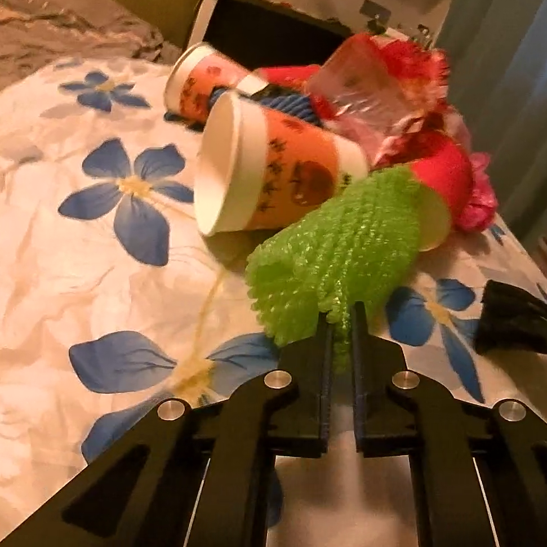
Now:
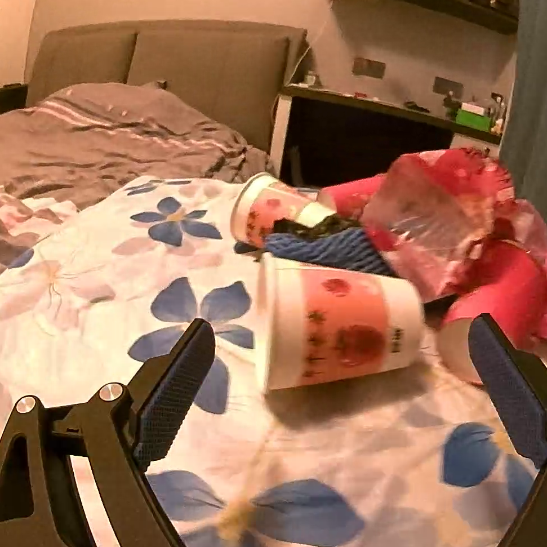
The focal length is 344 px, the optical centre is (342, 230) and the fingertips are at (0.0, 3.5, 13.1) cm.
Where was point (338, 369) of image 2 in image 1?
[290, 206]
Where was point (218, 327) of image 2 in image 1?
[153, 182]
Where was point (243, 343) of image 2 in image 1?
[181, 197]
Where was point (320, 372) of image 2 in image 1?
[274, 206]
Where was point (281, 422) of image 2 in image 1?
[228, 271]
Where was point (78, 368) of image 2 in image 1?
[3, 229]
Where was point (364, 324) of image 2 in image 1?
[318, 162]
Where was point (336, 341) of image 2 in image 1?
[292, 174]
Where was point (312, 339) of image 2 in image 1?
[273, 166]
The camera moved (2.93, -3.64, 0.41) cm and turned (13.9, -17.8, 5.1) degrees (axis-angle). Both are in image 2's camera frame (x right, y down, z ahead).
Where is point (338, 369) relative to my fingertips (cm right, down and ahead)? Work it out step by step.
Match in image 1: (290, 206)
Lens distortion: too large to triangulate
Depth by eye ≈ 15.5 cm
Right of the camera ≈ -0.2 cm
Down from the camera ≈ 6.6 cm
From the fingertips = (right, down, depth) - fingertips = (-0.2, 6.6, 15.5) - (0.0, 3.5, 13.1) = (-0.2, 3.1, 2.4) cm
If I closed now, would that point be between the fingertips? no
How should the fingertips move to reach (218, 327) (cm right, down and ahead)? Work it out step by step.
Match in image 1: (153, 182)
Lens distortion: too large to triangulate
Depth by eye ≈ 21.1 cm
Right of the camera ≈ -8.2 cm
Down from the camera ≈ 6.4 cm
From the fingertips = (right, down, depth) - fingertips = (-8.2, 6.4, 21.1) - (0.0, 3.5, 13.1) = (-8.2, 2.9, 8.0) cm
If I closed now, would that point be between the fingertips? no
